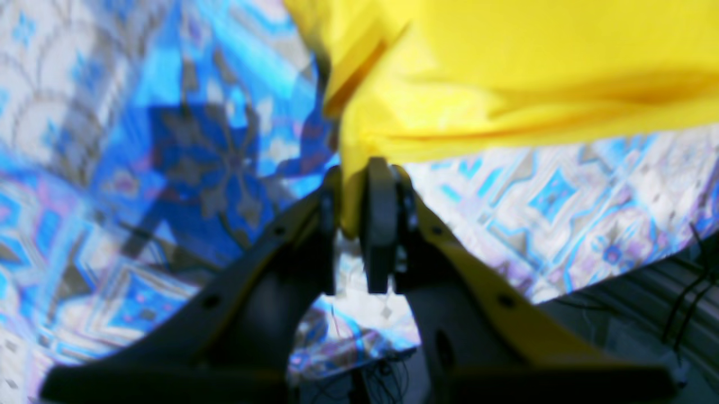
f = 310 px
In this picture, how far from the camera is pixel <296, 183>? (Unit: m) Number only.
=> 0.15
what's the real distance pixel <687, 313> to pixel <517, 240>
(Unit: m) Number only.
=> 0.21
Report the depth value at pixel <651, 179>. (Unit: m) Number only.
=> 0.22
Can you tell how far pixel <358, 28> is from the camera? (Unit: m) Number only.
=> 0.13
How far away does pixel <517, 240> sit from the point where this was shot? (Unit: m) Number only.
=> 0.20
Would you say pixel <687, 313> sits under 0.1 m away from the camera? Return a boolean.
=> False
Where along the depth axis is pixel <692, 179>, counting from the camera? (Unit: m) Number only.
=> 0.23
